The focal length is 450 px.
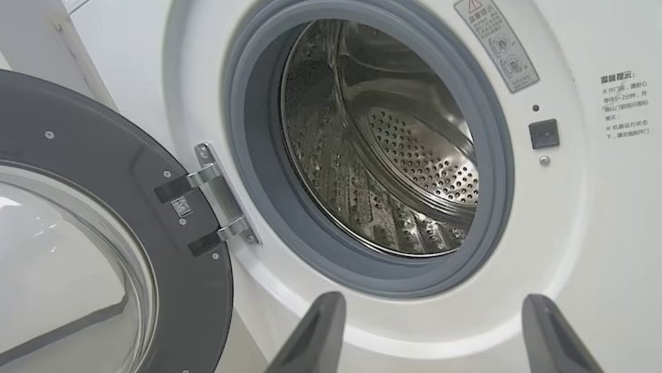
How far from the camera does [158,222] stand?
22.24 inches

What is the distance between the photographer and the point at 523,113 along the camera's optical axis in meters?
0.363

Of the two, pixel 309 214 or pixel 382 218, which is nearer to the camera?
pixel 309 214

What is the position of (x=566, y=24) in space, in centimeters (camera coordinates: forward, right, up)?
(30.6, 16.0, 11.2)

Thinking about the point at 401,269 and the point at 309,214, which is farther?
the point at 309,214

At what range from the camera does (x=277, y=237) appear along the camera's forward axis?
60.6 centimetres

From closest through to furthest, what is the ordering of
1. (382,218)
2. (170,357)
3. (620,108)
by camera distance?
(620,108), (170,357), (382,218)

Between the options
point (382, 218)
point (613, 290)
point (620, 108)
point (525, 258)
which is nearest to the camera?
point (620, 108)

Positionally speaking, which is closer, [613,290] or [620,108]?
[620,108]

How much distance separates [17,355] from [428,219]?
0.624m

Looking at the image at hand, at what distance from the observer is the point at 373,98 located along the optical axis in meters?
0.868

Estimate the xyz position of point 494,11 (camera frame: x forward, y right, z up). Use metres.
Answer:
(0.348, 0.123, 0.131)

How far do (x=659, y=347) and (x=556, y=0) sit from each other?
12.04 inches

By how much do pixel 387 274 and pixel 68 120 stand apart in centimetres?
37.0

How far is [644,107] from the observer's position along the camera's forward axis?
292 mm

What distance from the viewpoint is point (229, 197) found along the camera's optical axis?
613 mm

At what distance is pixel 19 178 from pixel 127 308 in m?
0.164

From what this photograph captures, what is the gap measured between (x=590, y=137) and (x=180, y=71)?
44.4 cm

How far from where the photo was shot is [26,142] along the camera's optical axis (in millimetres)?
511

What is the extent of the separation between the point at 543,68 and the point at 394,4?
13.2 centimetres

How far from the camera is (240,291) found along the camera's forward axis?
2.219 ft

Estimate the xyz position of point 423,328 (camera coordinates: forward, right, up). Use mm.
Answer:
(523, 109, -172)

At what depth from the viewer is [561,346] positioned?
0.255ft
